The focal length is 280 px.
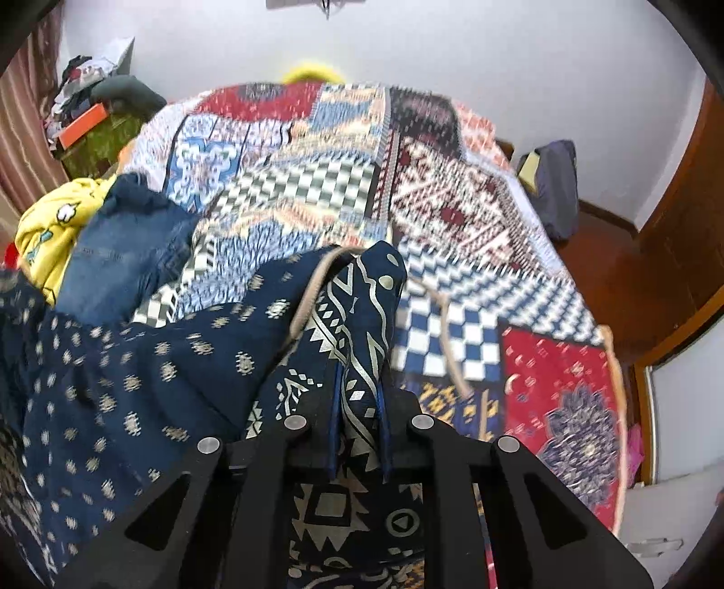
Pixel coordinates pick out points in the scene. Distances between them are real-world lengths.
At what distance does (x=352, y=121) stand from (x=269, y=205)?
19.9 centimetres

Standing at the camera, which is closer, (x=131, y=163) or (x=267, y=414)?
(x=267, y=414)

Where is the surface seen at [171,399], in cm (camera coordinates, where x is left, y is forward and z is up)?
(9.5, 11.7, -5.2)

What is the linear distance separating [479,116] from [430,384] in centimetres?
61.6

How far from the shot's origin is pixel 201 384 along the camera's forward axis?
0.126m

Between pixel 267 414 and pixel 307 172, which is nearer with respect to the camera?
pixel 267 414

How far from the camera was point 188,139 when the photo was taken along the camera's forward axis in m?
0.360

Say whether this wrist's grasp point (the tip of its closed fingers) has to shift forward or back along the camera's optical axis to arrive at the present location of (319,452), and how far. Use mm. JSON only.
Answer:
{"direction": "back", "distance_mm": 63}

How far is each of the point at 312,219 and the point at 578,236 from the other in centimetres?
148.3

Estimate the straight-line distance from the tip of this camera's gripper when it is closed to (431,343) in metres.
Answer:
0.078

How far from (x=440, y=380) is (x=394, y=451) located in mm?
116

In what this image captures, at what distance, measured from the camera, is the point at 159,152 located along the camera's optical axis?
0.349m

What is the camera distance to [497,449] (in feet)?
0.200

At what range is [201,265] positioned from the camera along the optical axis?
0.774ft

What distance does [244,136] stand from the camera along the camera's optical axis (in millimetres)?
399

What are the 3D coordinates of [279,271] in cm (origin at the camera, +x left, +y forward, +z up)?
(4.4, 16.4, 1.7)

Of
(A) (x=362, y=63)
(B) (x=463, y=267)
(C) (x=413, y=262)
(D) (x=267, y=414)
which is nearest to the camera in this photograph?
(D) (x=267, y=414)

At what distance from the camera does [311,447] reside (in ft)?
0.226

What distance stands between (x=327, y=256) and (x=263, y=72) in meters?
1.303

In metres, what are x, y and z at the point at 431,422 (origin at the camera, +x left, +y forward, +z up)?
(-0.023, 0.075, -0.036)

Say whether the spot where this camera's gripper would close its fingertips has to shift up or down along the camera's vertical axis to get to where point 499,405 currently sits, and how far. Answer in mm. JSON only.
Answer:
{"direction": "down", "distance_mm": 37}

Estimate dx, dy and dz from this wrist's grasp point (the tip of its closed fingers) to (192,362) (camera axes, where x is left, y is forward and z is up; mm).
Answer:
(88, 1, 3)

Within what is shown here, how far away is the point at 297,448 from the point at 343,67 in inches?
51.34

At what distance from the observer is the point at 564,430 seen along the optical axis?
15.0 cm

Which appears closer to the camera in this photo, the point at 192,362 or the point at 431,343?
the point at 192,362

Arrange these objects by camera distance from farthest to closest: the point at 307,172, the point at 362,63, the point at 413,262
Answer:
the point at 362,63 → the point at 307,172 → the point at 413,262

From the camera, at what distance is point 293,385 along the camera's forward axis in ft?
0.420
